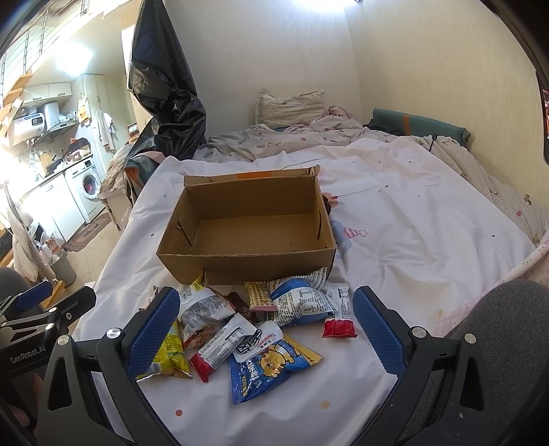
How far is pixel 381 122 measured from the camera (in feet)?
4.128

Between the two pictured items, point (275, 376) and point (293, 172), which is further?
point (293, 172)

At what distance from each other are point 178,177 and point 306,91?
1.403 m

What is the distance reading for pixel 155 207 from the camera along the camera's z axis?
585mm

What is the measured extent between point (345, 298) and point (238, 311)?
0.160 m

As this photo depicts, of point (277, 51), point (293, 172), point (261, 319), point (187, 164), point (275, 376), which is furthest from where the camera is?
point (277, 51)

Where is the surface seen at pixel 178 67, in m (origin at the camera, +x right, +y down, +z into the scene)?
(-0.530, -0.980, 0.929)

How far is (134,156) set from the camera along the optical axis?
63.4cm

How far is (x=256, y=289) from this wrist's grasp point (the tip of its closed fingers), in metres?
0.201

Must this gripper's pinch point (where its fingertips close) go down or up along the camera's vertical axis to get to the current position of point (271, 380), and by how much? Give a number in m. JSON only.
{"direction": "down", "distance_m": 0.136}

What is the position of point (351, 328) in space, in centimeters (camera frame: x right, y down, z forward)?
(10.9, 12.8, 23.4)

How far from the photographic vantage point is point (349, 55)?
4.324 feet

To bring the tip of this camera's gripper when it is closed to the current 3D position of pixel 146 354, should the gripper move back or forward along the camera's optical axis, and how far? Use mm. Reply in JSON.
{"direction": "back", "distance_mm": 63}

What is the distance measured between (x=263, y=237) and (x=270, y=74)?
5.288 ft

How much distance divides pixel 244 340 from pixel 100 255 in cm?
185.0

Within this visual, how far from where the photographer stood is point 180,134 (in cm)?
87.4

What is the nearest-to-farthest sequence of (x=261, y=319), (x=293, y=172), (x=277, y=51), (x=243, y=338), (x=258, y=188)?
(x=243, y=338)
(x=261, y=319)
(x=258, y=188)
(x=293, y=172)
(x=277, y=51)

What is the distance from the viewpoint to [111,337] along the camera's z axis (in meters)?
0.058

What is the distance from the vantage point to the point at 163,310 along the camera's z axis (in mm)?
89

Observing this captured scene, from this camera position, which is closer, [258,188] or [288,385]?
[288,385]

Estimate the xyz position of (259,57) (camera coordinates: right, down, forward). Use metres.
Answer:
(-0.056, -1.409, 1.328)

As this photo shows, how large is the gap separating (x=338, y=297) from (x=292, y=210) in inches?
9.42

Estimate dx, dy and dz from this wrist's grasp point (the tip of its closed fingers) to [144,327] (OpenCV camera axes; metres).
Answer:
(-0.052, 0.005, -0.058)

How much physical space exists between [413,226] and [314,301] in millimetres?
286

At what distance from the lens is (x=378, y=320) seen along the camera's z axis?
76 millimetres

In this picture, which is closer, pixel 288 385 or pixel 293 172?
pixel 288 385

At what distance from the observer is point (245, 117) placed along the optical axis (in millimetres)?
1578
